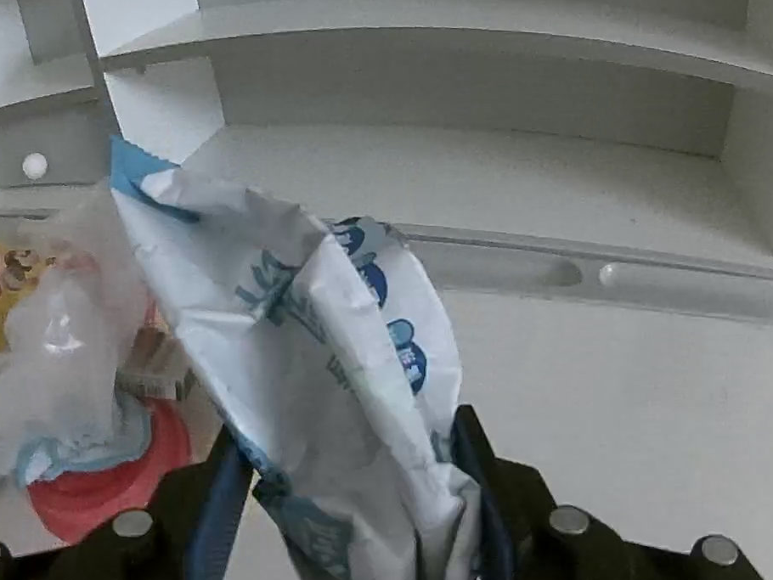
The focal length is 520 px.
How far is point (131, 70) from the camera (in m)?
0.31
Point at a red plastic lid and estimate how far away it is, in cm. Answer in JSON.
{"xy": [72, 505], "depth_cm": 15.8}
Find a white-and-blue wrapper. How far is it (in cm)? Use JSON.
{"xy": [279, 344], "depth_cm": 10.3}
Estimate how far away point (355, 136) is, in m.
0.38
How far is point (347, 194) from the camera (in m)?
0.32
